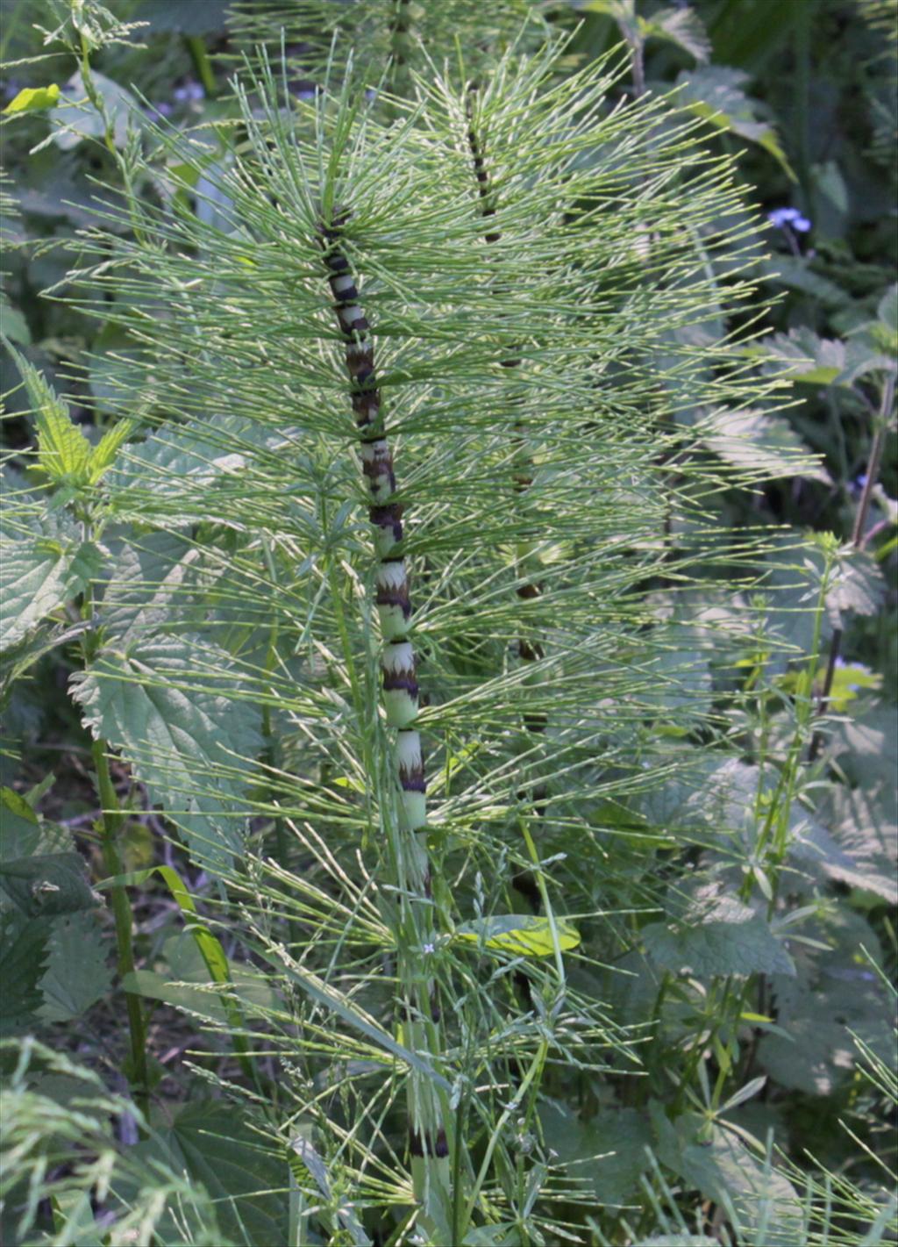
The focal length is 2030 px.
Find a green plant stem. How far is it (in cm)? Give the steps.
Location: (121, 920)
Edges: (98, 741), (147, 1119)
Size in the image = sqrt((147 - 98)^2 + (1119 - 741)^2) = 381 px
Real size: about 22.6 cm
Depth = focal length * real size / size in the image = 2030 * 22.6 / 381 = 120.4 cm
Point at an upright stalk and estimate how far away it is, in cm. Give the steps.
Location: (409, 752)
Edges: (341, 213), (446, 1246)
Size in the image = sqrt((446 - 341)^2 + (1246 - 213)^2) = 1038 px
Real size: about 52.2 cm
Depth = focal length * real size / size in the image = 2030 * 52.2 / 1038 = 102.1 cm
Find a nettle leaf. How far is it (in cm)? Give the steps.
Location: (180, 732)
Edges: (130, 645), (239, 849)
Size in the image = sqrt((239 - 130)^2 + (849 - 645)^2) = 231 px
Real size: about 12.9 cm
Depth = focal length * real size / size in the image = 2030 * 12.9 / 231 = 113.4 cm
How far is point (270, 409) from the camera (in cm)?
102.2
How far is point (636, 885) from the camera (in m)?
1.221
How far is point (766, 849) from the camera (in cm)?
126.3
